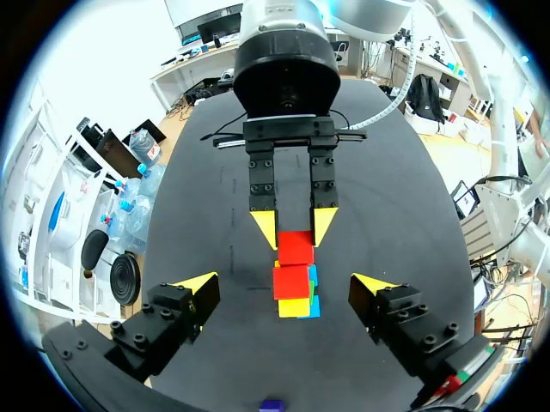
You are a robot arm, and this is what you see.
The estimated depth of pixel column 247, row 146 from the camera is 5.8in.
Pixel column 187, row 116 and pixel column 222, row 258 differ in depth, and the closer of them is pixel column 222, row 258.
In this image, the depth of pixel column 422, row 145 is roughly 13.6in.
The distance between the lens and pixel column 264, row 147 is 5.8in.
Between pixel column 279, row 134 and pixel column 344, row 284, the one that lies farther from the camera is pixel column 344, row 284.
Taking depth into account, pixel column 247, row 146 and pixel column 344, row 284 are 9.0in apart.
